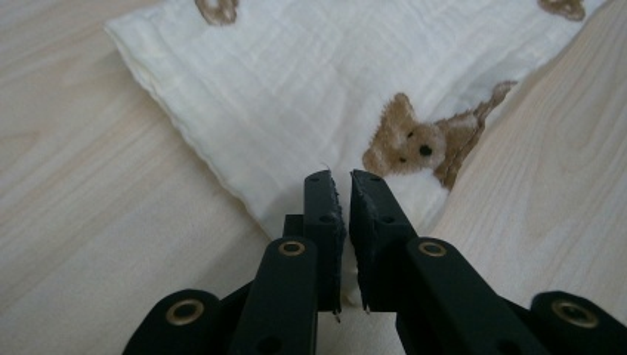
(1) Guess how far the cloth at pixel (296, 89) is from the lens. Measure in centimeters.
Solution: 14.0 cm
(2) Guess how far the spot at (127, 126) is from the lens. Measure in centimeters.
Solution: 12.5 cm
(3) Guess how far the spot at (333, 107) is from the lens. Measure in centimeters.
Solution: 13.9 cm
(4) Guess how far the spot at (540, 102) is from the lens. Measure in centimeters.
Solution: 15.2 cm
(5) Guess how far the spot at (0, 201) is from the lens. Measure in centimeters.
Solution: 11.0 cm
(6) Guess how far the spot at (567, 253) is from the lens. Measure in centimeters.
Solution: 12.4 cm
